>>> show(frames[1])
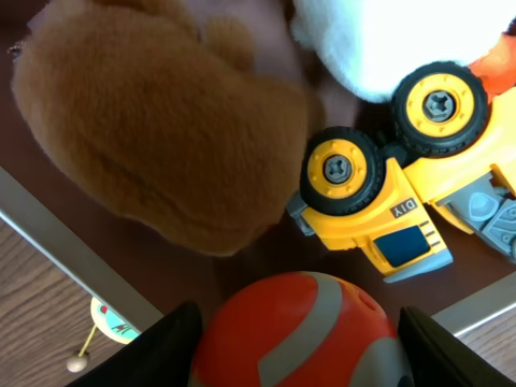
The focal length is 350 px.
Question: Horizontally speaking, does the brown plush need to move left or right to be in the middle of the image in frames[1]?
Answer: right

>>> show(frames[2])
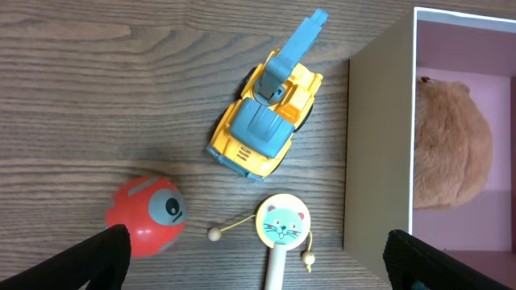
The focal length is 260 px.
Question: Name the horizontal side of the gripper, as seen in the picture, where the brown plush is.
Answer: right

